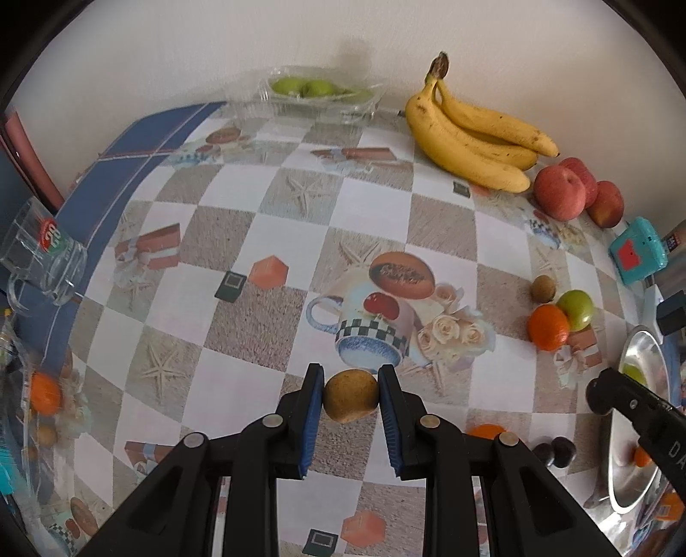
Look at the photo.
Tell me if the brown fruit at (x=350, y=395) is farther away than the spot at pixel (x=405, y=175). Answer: no
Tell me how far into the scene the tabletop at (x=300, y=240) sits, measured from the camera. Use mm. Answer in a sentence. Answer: From where the picture was taken, the tabletop at (x=300, y=240) is about 207 mm away.
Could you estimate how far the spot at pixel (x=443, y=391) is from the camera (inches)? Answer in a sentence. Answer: In camera coordinates, the spot at pixel (x=443, y=391) has a depth of 6.6 in.
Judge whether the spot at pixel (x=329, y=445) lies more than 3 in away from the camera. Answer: yes
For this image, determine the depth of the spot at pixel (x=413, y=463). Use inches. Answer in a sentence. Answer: The estimated depth of the spot at pixel (x=413, y=463) from the camera is 2.5 in.
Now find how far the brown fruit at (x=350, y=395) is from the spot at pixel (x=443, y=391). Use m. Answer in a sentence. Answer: The real-world distance between the spot at pixel (x=443, y=391) and the brown fruit at (x=350, y=395) is approximately 0.097 m.
